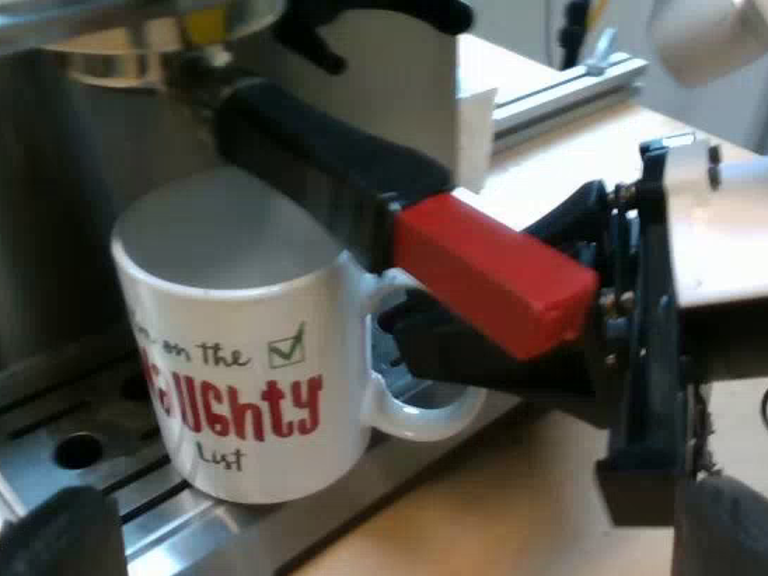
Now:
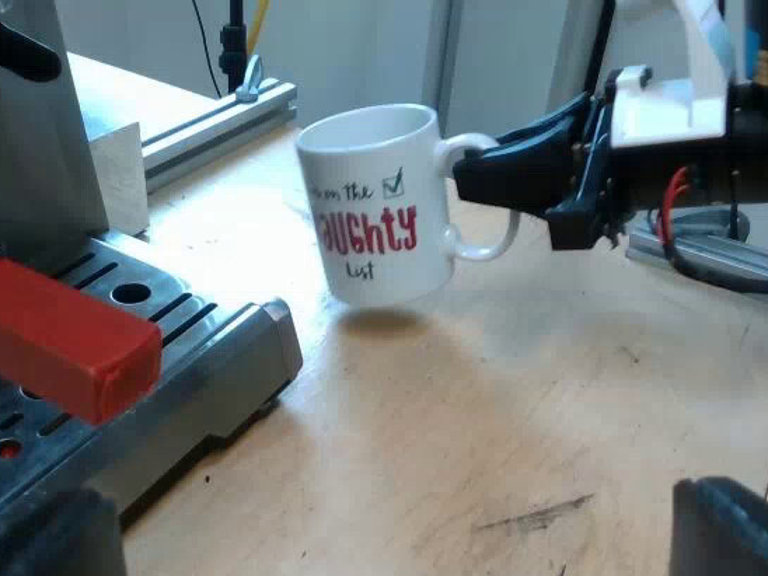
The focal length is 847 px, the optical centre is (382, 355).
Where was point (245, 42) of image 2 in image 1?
[586, 17]
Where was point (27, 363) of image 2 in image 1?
[470, 289]
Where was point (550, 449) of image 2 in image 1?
out of view
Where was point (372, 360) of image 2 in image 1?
hidden
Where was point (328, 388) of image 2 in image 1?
hidden
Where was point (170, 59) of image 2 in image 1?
[501, 29]
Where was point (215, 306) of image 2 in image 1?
hidden
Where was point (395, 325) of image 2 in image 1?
hidden
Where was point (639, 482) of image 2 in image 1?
out of view
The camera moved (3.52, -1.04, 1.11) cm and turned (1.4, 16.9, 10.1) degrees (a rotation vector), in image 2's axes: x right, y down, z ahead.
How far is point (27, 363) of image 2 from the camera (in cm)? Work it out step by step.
Match in image 1: (470, 289)
Lens distortion: small
Corrected for the turn = (470, 289) rotated by (-1.4, -16.9, -10.1) degrees = (208, 317)
Shift in x = 208 - 27 = 181 px
Pixels from centre = 208 - 382 = -174 px
Depth = (focal length * move right - pixels from centre * move ahead) / shift = (847 * 3.52 - (-174) * 1.11) / 181 = (2981.44 - (-193.14)) / 181 = 3174.58 / 181 = 17.5 cm
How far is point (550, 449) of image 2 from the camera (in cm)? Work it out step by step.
Match in image 1: out of view, so can't triangulate
Estimated depth ~ 45.2 cm
